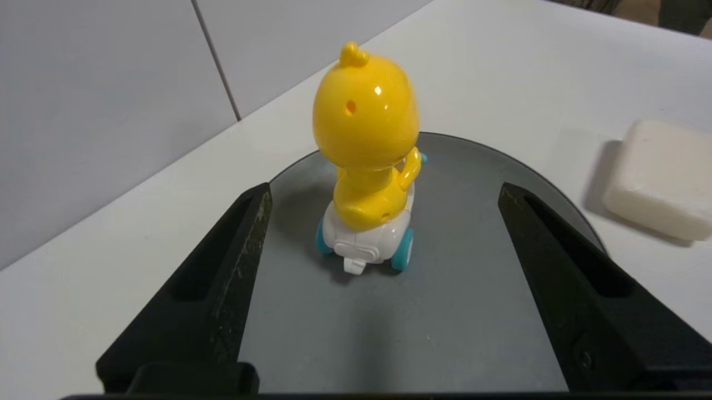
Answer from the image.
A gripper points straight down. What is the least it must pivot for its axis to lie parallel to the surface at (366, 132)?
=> approx. 21°
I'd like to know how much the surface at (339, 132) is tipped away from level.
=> approx. 71°
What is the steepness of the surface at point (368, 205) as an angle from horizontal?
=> approx. 47°
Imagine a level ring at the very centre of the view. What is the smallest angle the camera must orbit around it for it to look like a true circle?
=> approx. 38°
